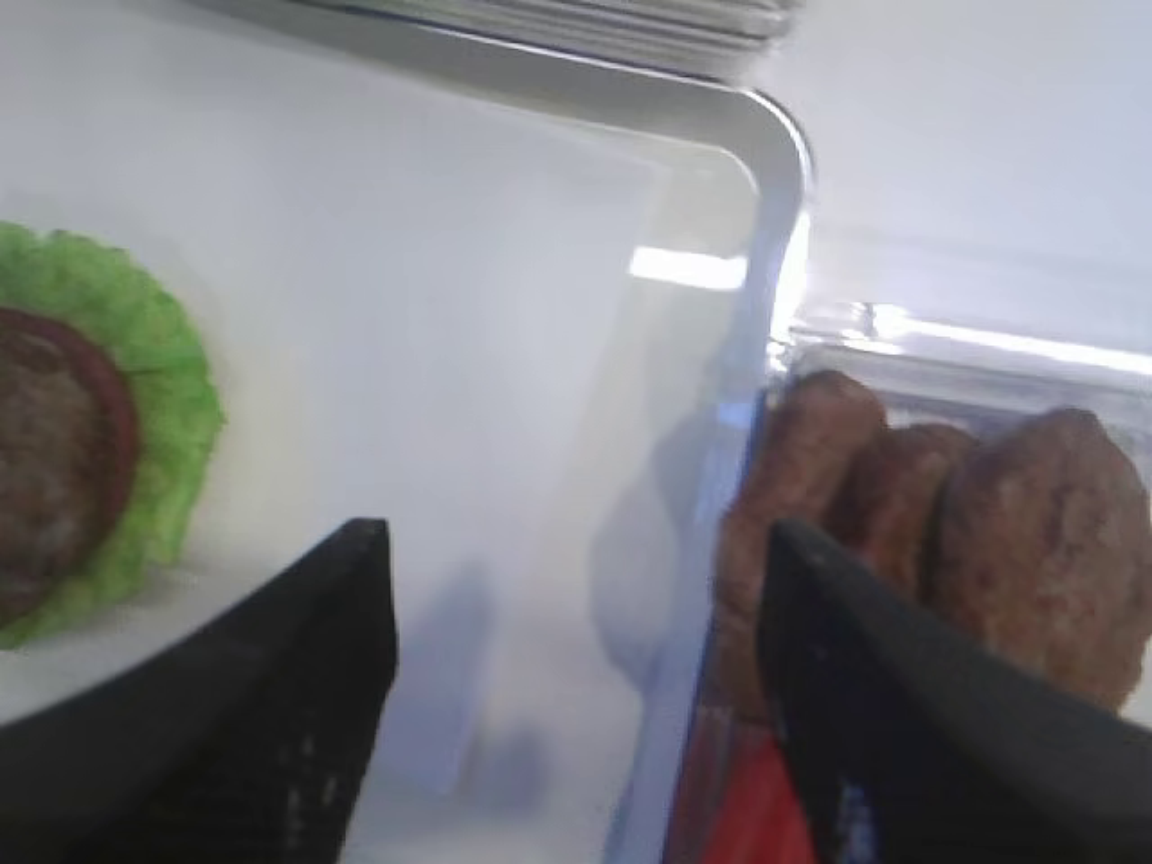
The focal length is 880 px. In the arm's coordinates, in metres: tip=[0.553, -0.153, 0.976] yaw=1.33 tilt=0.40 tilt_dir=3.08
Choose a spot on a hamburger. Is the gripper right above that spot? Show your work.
Hamburger: at (83, 450)
Spot straight below the gripper: (611, 497)
Error right in the picture ≈ -0.136 m
Error up in the picture ≈ 0.014 m
Picture right, in the arm's axes = (cos(yaw), sin(yaw)) = (cos(1.33), sin(1.33)) = (0.238, 0.971)
Picture up, in the arm's axes = (-sin(yaw), cos(yaw)) = (-0.971, 0.238)
Move = error right × picture right + error up × picture up = -0.136 × (0.238, 0.971) + 0.014 × (-0.971, 0.238) = (-0.046, -0.129) m
New position = tip + move = (0.553, -0.153) + (-0.046, -0.129) = (0.507, -0.282) m
Length of the move = √((-0.046)² + (-0.129)²) = 0.137 m
Lined up (within 0.02 m)? 0.137 ≥ 0.02, so no
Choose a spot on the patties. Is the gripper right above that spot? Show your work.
Patties: at (954, 533)
Spot straight below the gripper: (611, 497)
Error right in the picture ≈ 0.082 m
Error up in the picture ≈ -0.003 m
Picture right, in the arm's axes = (cos(yaw), sin(yaw)) = (cos(1.33), sin(1.33)) = (0.238, 0.971)
Picture up, in the arm's axes = (-sin(yaw), cos(yaw)) = (-0.971, 0.238)
Move = error right × picture right + error up × picture up = 0.082 × (0.238, 0.971) + (-0.003) × (-0.971, 0.238) = (0.022, 0.079) m
New position = tip + move = (0.553, -0.153) + (0.022, 0.079) = (0.575, -0.074) m
Length of the move = √(0.022² + 0.079²) = 0.082 m
Lined up (within 0.02 m)? 0.082 ≥ 0.02, so no
